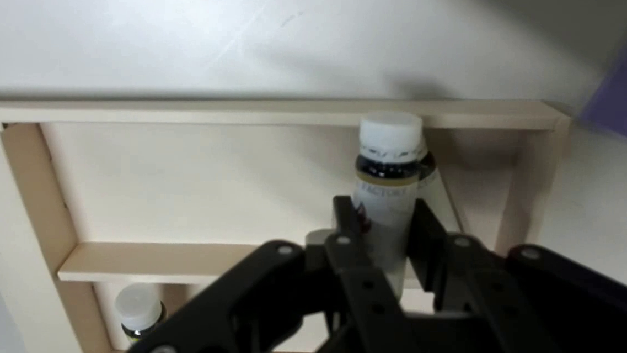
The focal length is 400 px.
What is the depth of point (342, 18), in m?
0.181
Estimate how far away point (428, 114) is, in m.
0.174
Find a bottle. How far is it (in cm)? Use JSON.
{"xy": [390, 128], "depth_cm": 14.2}
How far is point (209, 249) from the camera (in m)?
0.233
